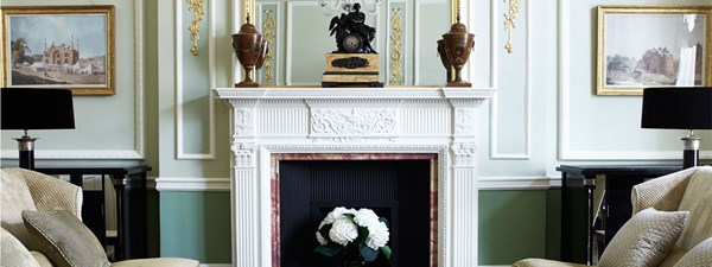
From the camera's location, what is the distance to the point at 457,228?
148 inches

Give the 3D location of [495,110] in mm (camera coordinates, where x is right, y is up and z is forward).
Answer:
(857, 139, 3906)

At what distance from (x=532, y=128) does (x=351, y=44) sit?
1.22 m

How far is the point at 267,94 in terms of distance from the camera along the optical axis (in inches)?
145

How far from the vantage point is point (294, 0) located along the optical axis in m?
3.92

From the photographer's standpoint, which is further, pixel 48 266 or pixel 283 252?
pixel 283 252

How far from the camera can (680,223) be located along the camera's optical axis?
2490mm

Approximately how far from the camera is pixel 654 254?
2496 mm

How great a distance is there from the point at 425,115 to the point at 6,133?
2.66 meters

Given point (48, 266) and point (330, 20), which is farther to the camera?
point (330, 20)

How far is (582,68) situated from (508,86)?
52 cm

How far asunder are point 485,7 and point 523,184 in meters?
1.11

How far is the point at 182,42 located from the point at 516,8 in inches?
81.1

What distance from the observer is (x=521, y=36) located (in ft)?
12.8

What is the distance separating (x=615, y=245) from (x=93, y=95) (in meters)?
3.15

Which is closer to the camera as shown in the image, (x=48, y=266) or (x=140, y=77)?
(x=48, y=266)

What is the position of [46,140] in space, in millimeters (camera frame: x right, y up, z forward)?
(-1966, -45, 4043)

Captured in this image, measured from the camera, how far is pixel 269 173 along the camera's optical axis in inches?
150

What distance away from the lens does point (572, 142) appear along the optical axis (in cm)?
404

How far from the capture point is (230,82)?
388 cm

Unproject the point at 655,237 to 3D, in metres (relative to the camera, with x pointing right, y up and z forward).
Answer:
(1.17, -0.41, 2.49)
